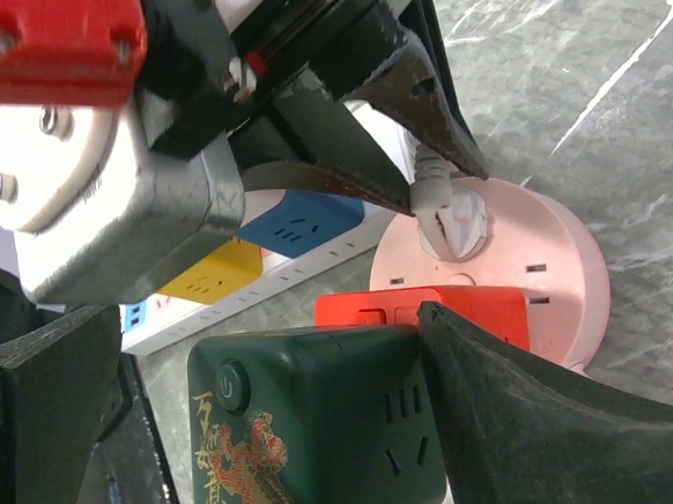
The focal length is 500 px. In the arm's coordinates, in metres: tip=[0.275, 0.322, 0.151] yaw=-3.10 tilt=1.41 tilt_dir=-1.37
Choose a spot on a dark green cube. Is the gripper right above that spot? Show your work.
Dark green cube: at (316, 450)
Where the gripper would land: (479, 383)
Error right in the image ≈ 0.027 m (measured in the arm's xy plane; from this camera angle, the point appears left of the landing spot)
Error up in the image ≈ -0.041 m
Image right, in the arm's axes = (cos(yaw), sin(yaw)) = (cos(-3.10), sin(-3.10)) = (-0.999, -0.042)
Image up, in the arm's axes = (-sin(yaw), cos(yaw)) = (0.042, -0.999)
Move = error right * image right + error up * image up = 0.027 * (-0.999, -0.042) + (-0.041) * (0.042, -0.999) = (-0.029, 0.040) m
Target = tip + move = (0.275, 0.322) + (-0.029, 0.040) = (0.246, 0.362) m
Length of the move = sqrt((-0.029)^2 + 0.040^2) = 0.049 m
Lined up (within 0.02 m)? 0.049 >= 0.02, so no
